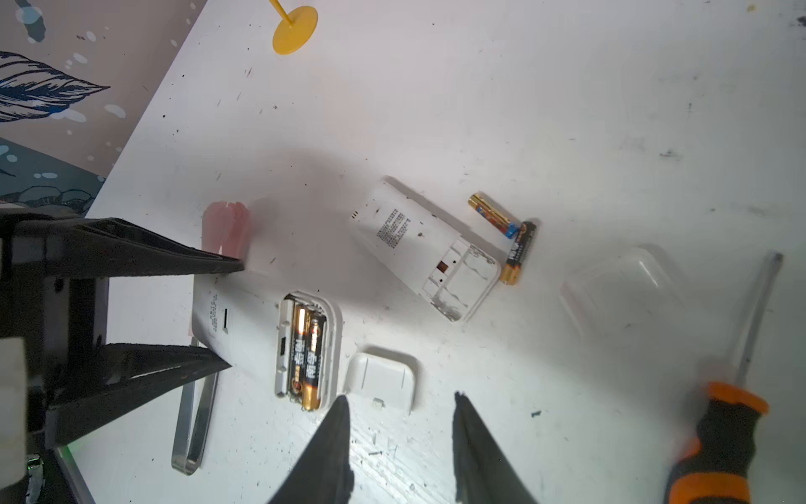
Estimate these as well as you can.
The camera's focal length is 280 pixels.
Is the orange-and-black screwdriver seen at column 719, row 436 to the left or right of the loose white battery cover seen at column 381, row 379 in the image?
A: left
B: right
B
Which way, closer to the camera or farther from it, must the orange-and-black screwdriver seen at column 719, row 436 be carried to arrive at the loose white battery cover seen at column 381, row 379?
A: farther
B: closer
A
